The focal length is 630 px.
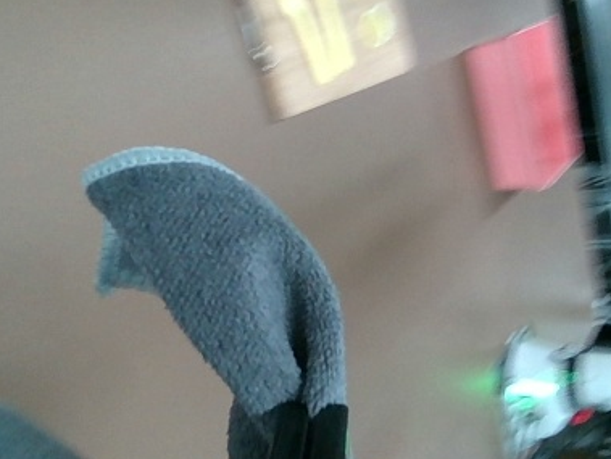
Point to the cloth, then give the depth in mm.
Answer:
(229,277), 155 mm

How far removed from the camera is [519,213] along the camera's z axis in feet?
4.668

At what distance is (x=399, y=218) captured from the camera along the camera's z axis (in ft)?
3.303

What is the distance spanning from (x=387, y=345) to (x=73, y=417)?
0.510 metres

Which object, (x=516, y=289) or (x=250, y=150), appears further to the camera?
(x=516, y=289)

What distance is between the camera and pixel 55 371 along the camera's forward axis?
0.565 m

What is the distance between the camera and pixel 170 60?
0.669 meters

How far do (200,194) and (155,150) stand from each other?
0.054ft

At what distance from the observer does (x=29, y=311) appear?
55.0 cm

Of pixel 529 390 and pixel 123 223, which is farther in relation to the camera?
pixel 529 390

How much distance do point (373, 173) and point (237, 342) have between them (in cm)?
82.4

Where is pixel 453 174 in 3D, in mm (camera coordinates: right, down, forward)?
(283, -105, 1172)

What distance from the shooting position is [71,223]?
0.582 metres

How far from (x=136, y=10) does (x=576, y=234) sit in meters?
1.488

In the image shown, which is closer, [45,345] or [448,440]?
[45,345]

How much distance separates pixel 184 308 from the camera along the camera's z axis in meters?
0.153

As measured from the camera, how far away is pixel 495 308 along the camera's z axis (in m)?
1.285

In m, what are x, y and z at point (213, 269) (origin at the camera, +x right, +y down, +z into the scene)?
(-0.022, 0.010, 0.155)
